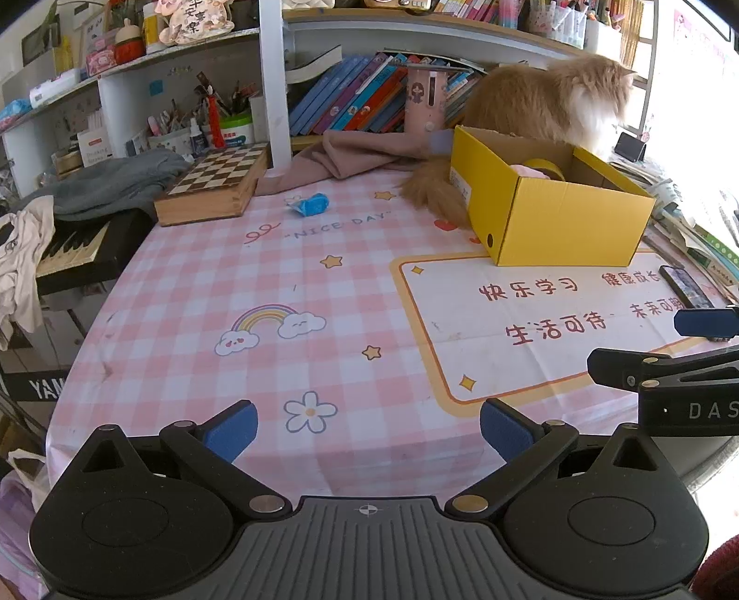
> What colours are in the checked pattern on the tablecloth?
The checked pattern is pink and white.
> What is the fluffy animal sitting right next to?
An open yellow box.
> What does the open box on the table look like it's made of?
It looks like it's made of cardboard.
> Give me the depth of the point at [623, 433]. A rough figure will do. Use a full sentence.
In camera coordinates, the point at [623, 433] has a depth of 7 centimetres.
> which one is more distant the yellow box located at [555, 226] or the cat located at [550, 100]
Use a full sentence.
Of the yellow box located at [555, 226] and the cat located at [550, 100], the one sitting further away is the cat.
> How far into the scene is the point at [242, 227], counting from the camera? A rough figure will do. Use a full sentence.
The camera depth at the point at [242, 227] is 47 centimetres.
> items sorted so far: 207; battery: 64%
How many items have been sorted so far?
207 items.
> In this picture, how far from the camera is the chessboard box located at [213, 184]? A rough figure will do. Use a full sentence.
The z-distance from the camera to the chessboard box located at [213, 184] is 49 centimetres.
